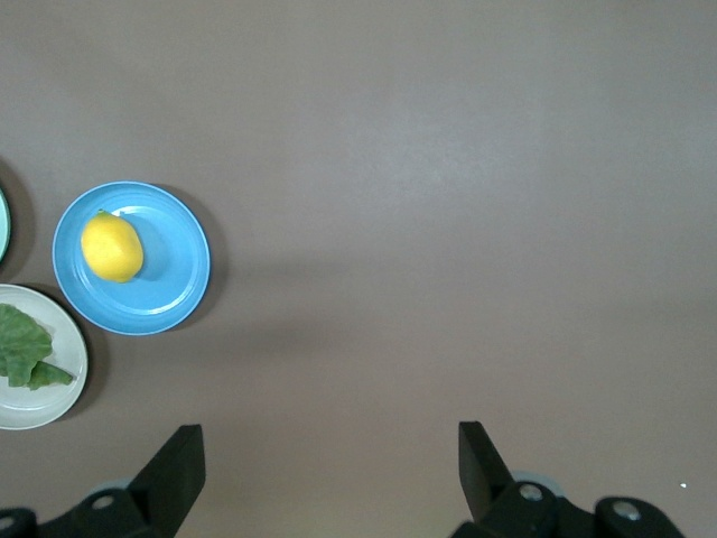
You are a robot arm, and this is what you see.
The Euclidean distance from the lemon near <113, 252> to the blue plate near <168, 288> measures 8.4 cm.
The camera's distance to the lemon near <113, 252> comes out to 50.7 cm.
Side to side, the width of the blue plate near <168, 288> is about 19.7 cm.
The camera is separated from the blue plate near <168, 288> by 56.7 cm.
